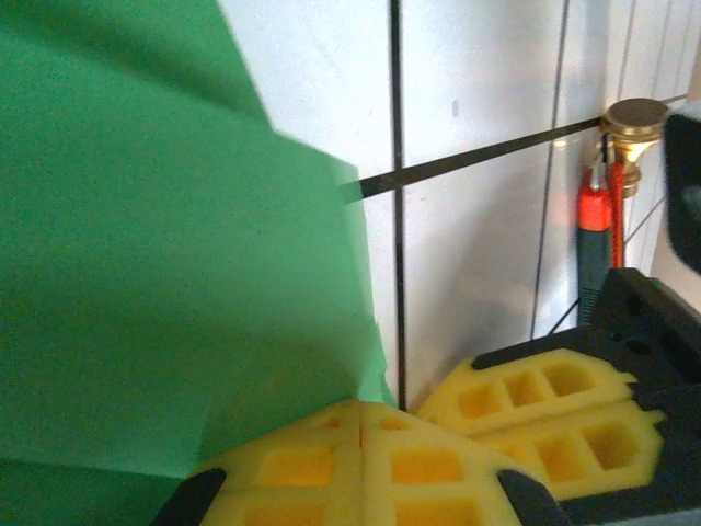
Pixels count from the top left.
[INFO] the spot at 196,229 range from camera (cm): 6
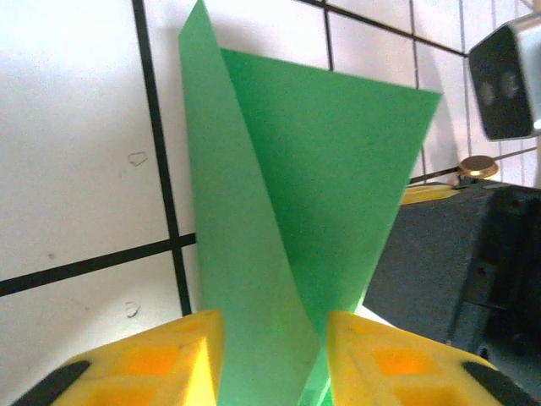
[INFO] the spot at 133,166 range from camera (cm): 11
